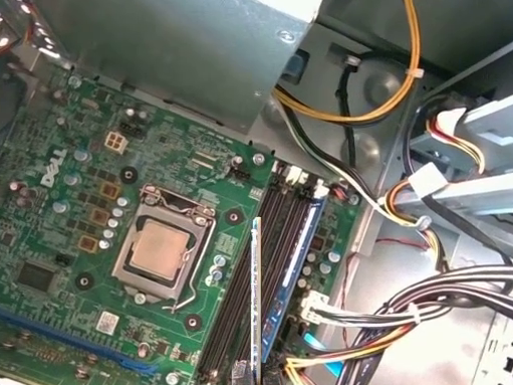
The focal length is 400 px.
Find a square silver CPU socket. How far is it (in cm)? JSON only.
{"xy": [168, 237], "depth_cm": 26.0}
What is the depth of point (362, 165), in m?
0.296
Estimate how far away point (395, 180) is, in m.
0.291
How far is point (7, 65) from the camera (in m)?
0.189
